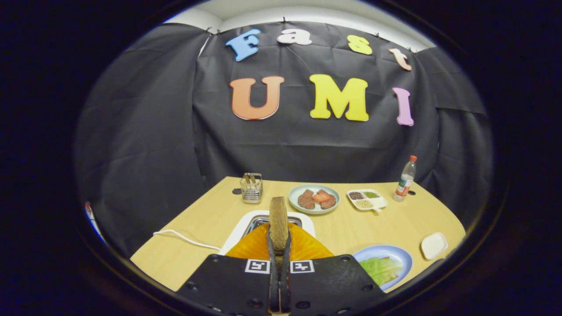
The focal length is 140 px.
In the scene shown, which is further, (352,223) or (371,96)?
(371,96)

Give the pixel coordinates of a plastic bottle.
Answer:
[405, 179]

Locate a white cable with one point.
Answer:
[185,238]

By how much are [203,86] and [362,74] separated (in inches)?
39.91

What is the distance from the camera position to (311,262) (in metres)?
0.063

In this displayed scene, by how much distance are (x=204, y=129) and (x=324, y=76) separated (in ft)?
2.693

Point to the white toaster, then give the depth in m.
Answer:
(307, 220), 0.208 m

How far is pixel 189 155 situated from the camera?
719mm

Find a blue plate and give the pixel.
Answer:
(401, 254)

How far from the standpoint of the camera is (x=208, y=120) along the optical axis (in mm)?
736

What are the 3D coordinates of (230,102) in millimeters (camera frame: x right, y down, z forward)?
(-329, -405, 743)

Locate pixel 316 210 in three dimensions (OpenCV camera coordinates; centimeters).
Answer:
(11.3, 20.6, 47.5)

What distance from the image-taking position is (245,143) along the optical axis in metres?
0.802

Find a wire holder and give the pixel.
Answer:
(251, 188)

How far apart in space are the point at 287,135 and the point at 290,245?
0.732 m

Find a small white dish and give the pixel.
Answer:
(434, 245)

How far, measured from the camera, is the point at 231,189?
0.634 meters

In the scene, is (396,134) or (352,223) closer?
(352,223)

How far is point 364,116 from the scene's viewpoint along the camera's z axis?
71.0cm

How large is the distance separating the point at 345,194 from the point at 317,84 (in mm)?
697

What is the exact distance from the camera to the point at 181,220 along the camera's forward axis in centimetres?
35.1

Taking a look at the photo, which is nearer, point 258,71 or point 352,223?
point 352,223

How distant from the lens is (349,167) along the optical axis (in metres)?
0.794
